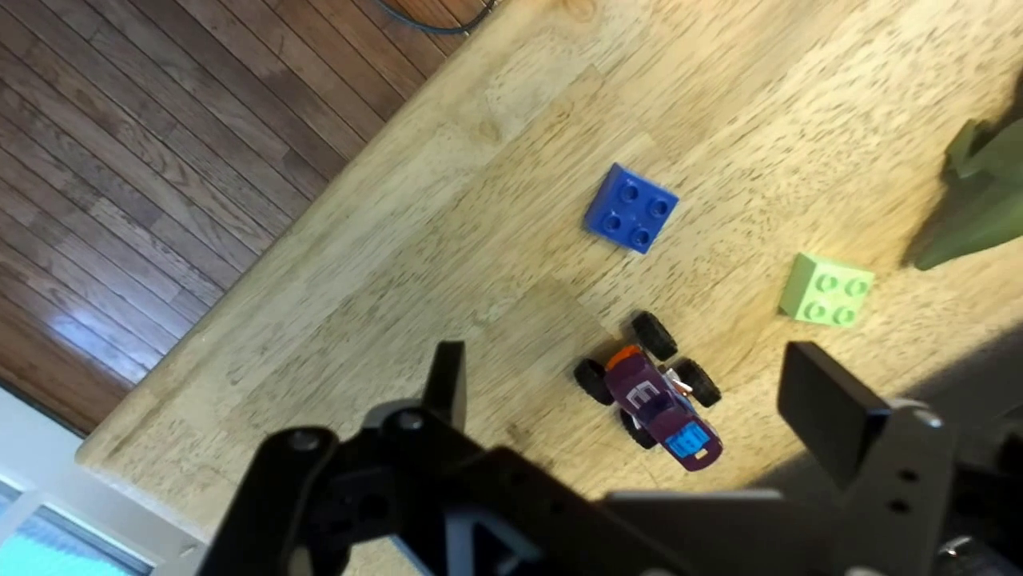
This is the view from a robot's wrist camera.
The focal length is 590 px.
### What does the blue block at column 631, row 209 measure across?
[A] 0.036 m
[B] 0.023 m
A

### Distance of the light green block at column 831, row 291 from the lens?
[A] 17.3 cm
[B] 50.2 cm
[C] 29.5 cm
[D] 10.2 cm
C

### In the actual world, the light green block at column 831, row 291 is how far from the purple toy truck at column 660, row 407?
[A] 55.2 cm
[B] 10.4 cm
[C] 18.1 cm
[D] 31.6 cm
B

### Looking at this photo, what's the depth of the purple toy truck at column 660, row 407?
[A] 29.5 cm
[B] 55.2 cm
A

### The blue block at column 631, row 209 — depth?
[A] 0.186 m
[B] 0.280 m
B

